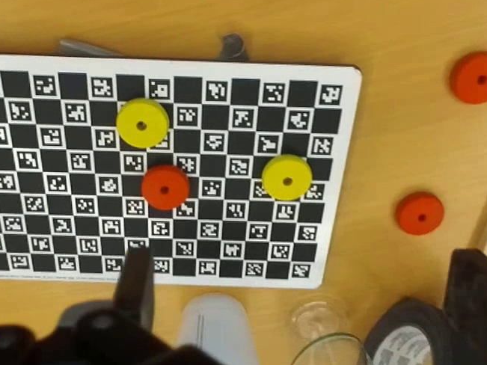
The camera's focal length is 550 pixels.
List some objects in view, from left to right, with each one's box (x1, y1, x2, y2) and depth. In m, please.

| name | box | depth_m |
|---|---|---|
| yellow disc | [116, 98, 169, 148] | 0.393 |
| red disc | [141, 165, 189, 211] | 0.420 |
| yellow disc | [262, 155, 313, 200] | 0.409 |
| red disc | [395, 192, 444, 236] | 0.440 |

